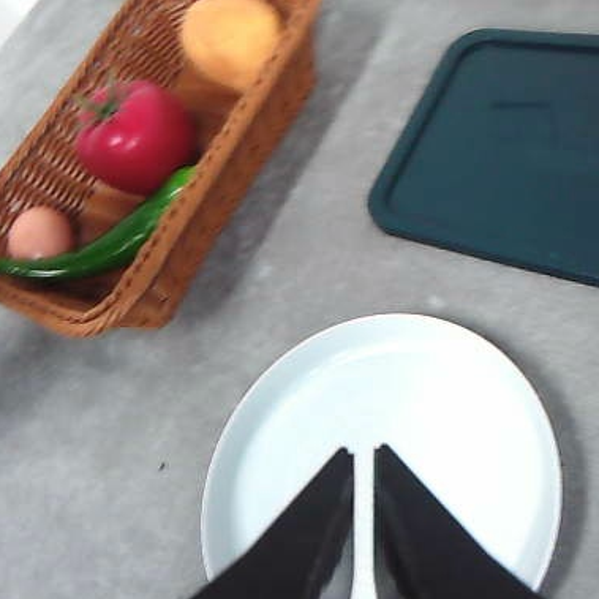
Q1. How far ahead of the fingertips is the green pepper, measured along the gripper's pointing direction? Use inches.
A1. 13.5

Q2. How much should the end effector move right or left, up or down, and forward or back to get to the basket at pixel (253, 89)? Use inches.
A2. left by 2.7, up by 1.3 and forward by 14.4

Q3. How far apart are the jaw tips and the tomato? Use inches.
A3. 16.1

Q4. Does the green pepper lie on the left-hand or right-hand side of the gripper?
A4. left

